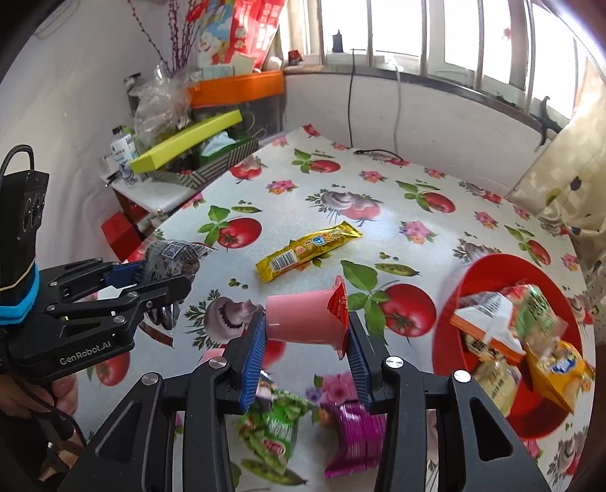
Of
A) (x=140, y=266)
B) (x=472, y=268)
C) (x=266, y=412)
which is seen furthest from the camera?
(x=472, y=268)

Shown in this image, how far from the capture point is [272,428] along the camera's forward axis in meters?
0.127

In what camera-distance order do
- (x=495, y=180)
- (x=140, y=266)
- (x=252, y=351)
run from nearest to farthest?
(x=252, y=351) → (x=140, y=266) → (x=495, y=180)

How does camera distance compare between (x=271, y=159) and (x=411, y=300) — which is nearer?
(x=411, y=300)

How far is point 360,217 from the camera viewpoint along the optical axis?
1.112ft

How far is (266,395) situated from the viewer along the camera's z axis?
0.476 ft

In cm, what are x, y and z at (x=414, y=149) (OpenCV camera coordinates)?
(29.4, -28.4, 51.6)

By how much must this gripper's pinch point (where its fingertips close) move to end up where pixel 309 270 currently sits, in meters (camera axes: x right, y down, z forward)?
(0.007, -0.021, 0.144)

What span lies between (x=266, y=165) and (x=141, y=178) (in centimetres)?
37.6

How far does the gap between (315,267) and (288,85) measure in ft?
2.045

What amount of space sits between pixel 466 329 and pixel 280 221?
0.276 m

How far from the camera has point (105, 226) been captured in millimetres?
775

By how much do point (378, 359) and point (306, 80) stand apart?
28.40 inches

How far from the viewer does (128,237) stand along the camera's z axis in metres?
0.734

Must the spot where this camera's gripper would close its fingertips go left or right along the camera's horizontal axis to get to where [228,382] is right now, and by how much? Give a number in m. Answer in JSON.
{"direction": "left", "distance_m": 0.028}

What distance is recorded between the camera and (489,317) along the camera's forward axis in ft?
0.453

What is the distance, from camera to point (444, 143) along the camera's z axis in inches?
17.87

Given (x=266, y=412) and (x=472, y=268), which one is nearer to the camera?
(x=266, y=412)

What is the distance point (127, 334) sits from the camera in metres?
0.089

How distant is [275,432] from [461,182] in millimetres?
568

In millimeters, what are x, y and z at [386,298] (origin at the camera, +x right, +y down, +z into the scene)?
(92, 45, 240)

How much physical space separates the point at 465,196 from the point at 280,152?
1.370 feet

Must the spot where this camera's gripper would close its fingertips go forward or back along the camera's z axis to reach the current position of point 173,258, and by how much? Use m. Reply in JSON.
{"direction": "forward", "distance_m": 0.026}

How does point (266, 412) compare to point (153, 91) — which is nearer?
point (266, 412)

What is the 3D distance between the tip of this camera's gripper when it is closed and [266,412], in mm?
76

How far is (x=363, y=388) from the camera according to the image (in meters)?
0.073

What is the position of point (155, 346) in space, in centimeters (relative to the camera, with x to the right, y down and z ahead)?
(-16.4, 9.9, 20.7)
